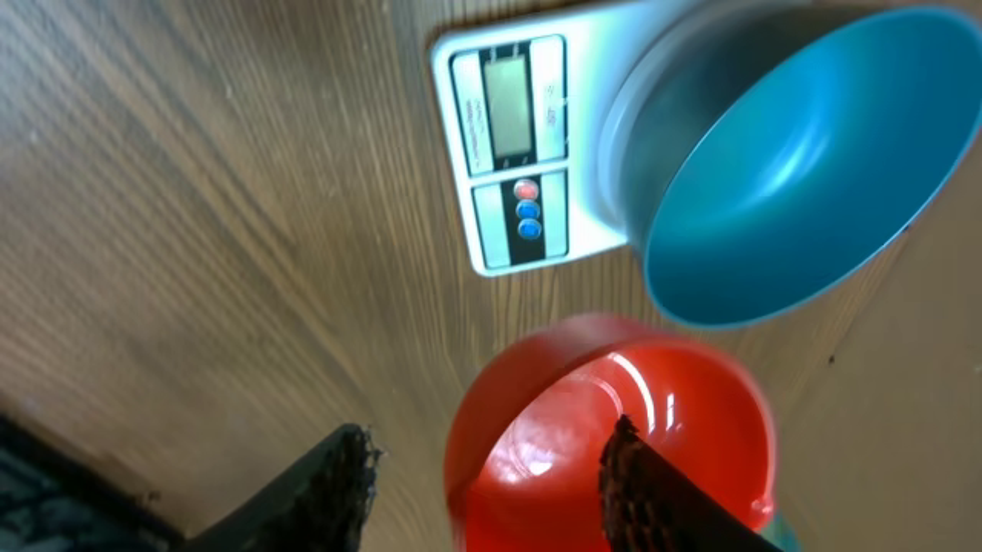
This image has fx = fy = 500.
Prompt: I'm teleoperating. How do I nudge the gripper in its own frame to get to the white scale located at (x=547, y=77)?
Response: Move the gripper 2.6 cm right, 5.3 cm up and 18.9 cm forward.

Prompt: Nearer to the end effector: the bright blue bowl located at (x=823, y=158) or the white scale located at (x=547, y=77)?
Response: The nearer one: the white scale.

